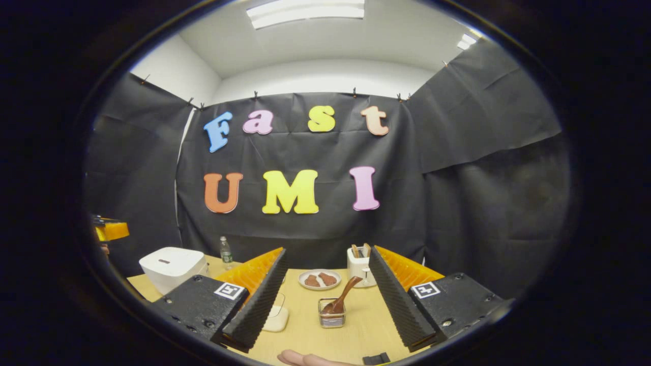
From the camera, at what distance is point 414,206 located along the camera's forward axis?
1007 mm

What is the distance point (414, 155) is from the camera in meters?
1.062

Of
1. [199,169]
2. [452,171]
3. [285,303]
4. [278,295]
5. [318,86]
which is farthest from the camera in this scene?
[318,86]

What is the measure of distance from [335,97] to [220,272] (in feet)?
5.274

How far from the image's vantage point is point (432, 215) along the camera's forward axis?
0.922 m

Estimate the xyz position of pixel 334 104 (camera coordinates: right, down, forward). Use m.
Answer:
(0.063, -0.749, 1.163)

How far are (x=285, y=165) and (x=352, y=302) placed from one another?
968mm

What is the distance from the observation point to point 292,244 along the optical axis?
95.7 centimetres

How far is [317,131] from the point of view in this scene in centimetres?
111.4

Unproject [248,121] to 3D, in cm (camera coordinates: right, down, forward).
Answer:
(-59.9, -56.3, 105.9)

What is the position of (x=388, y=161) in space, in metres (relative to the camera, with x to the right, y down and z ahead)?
(0.418, -0.193, 1.049)

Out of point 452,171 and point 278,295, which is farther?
point 452,171

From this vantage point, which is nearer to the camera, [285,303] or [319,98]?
[285,303]

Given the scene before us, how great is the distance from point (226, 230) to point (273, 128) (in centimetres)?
88.3

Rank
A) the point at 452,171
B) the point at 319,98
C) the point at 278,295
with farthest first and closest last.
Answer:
the point at 319,98 → the point at 452,171 → the point at 278,295

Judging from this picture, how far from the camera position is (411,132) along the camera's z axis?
1.095m

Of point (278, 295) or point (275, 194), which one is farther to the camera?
point (275, 194)

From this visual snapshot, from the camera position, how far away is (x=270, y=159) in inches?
41.56

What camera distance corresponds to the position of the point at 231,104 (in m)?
1.062

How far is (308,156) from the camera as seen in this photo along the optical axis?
1.086 m

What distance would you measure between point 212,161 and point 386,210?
130.7 centimetres

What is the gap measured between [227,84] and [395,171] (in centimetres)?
231.2

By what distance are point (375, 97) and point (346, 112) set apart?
345 mm
